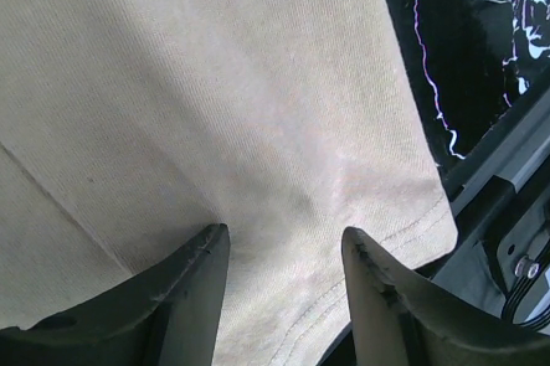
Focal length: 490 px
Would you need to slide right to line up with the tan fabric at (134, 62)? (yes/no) no
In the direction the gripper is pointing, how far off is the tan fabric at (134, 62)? approximately 18 mm
